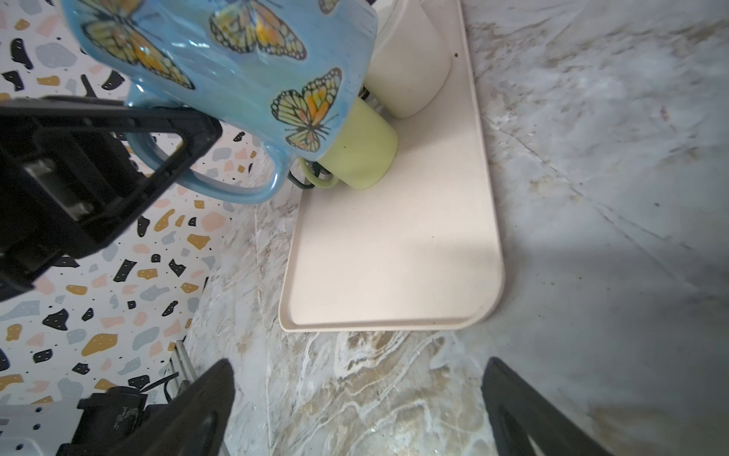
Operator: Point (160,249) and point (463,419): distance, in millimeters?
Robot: about 790 millimetres
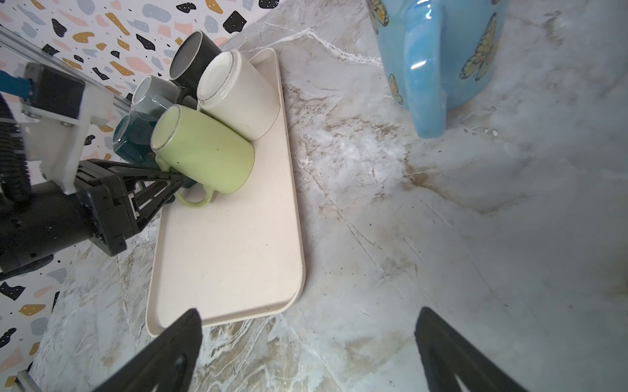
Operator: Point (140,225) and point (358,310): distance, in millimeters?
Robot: about 236 millimetres
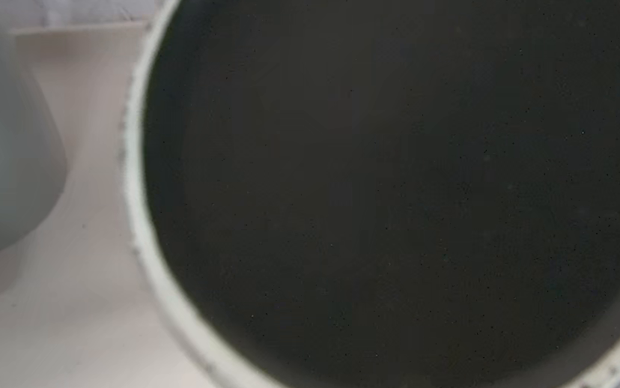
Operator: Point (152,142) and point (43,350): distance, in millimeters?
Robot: about 199 millimetres
